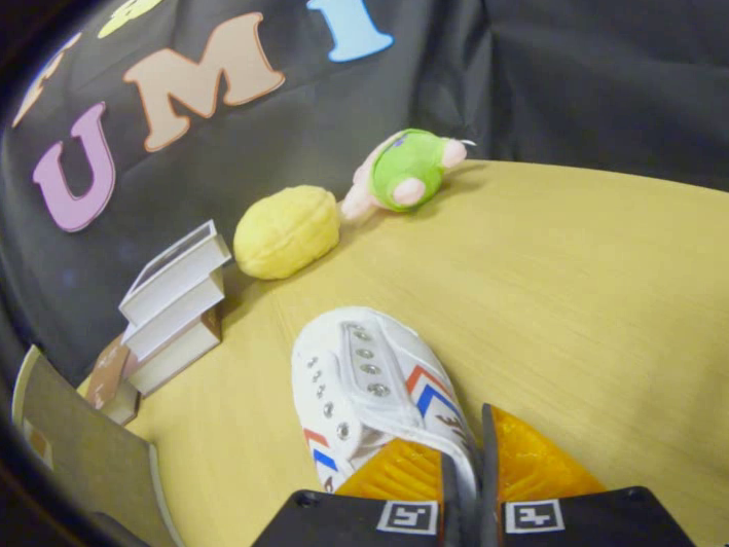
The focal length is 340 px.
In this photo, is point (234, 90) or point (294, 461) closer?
point (294, 461)

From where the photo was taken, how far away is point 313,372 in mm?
186

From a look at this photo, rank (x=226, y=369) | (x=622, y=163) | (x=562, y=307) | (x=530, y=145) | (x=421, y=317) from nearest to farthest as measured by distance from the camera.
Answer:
(x=562, y=307), (x=421, y=317), (x=226, y=369), (x=622, y=163), (x=530, y=145)

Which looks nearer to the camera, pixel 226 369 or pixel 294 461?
pixel 294 461

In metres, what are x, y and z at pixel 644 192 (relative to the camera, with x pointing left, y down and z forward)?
(-0.273, -0.101, 0.246)

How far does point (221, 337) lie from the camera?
41.2 centimetres

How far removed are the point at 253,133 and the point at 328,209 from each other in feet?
1.527

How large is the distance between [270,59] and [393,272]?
2.497 ft

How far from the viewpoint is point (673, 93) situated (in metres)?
0.407

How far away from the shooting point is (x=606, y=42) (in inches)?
18.57

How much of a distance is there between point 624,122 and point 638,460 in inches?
34.73

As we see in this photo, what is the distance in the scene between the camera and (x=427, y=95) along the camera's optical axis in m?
0.817

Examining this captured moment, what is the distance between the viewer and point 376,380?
152 mm

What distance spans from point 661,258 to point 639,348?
0.097 metres

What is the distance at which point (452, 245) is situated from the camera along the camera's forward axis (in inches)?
13.04

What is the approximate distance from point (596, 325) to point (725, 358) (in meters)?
0.088

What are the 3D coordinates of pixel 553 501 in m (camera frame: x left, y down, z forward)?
(-0.042, 0.068, 0.057)

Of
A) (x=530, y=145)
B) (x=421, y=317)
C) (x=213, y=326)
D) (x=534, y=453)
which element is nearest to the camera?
(x=534, y=453)

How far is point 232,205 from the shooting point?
0.793 meters

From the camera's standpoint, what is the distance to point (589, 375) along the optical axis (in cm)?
14.6

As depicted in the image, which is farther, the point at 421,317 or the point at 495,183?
the point at 495,183

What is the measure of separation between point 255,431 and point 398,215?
1.194 feet

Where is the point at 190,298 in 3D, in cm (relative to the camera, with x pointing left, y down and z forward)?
(22.5, 3.3, 38.8)
